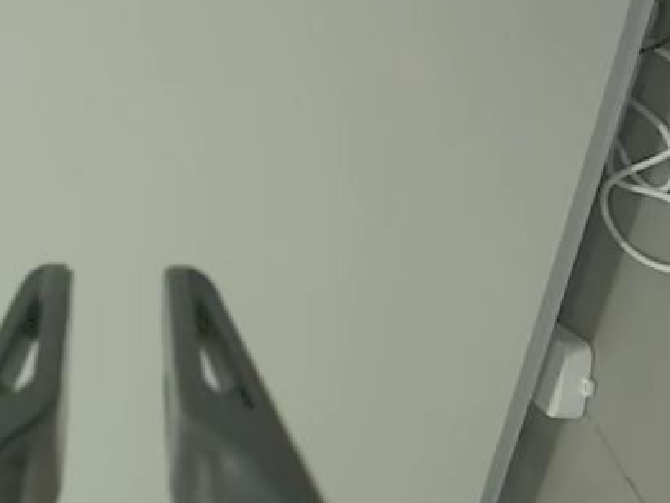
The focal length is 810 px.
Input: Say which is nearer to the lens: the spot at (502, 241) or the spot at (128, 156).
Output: The spot at (128, 156)
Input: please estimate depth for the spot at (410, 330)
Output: 0.918 meters
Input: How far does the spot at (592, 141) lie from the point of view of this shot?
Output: 0.846 meters
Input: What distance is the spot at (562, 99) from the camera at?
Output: 0.816 meters
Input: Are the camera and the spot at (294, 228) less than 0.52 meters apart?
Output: No
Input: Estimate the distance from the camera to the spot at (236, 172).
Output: 0.776 meters
